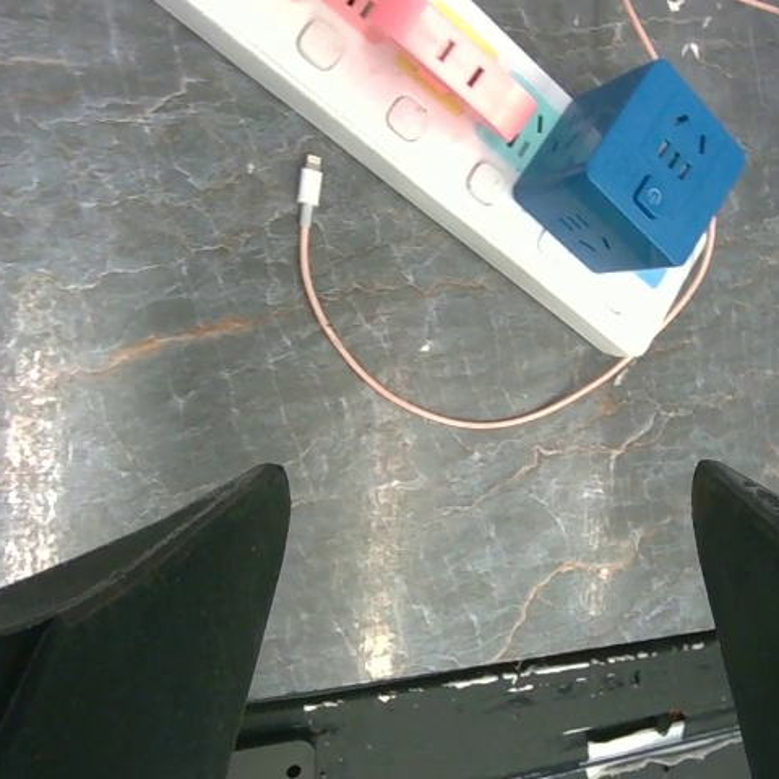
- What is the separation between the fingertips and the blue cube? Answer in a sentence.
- The separation between the fingertips and the blue cube measures 15.9 cm.
